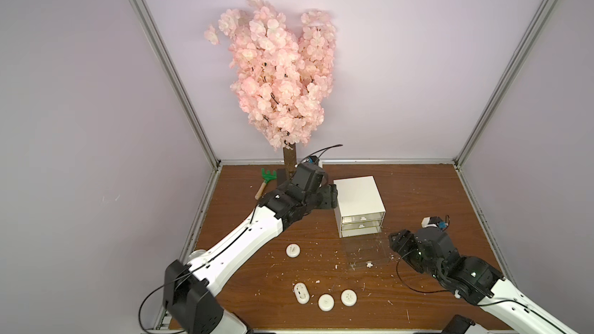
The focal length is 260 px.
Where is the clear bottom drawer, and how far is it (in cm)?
(361, 252), 93.9 cm
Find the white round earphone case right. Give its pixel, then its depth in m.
(349, 296), 0.820 m
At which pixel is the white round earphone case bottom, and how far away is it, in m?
(326, 302), 0.812 m
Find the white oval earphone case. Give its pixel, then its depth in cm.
(302, 293), 83.0 cm
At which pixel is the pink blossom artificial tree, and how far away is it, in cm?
(282, 80), 66.6 cm
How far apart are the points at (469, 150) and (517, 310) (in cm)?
87.5
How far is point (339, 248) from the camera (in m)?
0.955
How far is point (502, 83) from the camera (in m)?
0.932
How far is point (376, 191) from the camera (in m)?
0.938
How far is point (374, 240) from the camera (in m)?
0.966
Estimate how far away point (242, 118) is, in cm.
81.2
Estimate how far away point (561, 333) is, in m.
0.427
